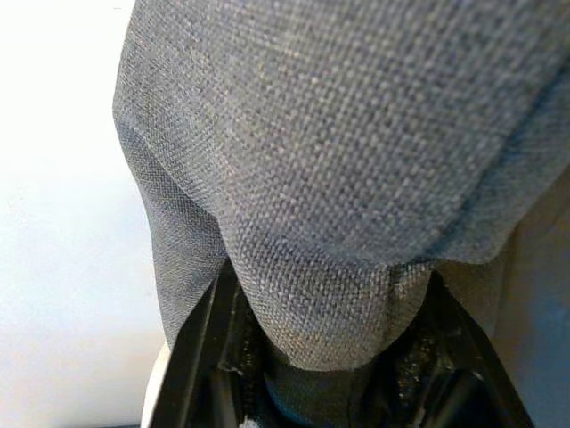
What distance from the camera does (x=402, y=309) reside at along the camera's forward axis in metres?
0.062

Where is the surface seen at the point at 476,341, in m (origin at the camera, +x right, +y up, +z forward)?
(0.037, -0.025, 0.069)

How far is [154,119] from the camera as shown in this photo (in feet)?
0.255

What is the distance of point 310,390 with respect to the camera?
0.237 ft

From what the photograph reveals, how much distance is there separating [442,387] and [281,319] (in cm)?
3.3

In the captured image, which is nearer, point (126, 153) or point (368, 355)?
point (368, 355)

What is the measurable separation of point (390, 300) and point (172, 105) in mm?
54

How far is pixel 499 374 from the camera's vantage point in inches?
2.52

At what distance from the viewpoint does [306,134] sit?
5.2 cm

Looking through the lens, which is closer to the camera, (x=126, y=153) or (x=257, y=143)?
(x=257, y=143)

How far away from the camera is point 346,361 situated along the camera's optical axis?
65 mm

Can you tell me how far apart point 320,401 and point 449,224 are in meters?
0.045

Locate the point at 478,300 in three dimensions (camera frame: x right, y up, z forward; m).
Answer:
(0.058, -0.026, 0.107)

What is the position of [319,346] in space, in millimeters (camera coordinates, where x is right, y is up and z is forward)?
(6, -24, 64)

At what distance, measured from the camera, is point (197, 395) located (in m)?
0.061

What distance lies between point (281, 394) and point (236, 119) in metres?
0.055

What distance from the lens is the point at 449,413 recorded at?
66mm

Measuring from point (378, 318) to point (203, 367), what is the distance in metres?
0.031

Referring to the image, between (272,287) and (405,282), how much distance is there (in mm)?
22

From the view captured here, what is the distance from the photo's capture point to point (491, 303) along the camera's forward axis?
112mm

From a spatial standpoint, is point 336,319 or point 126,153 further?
point 126,153
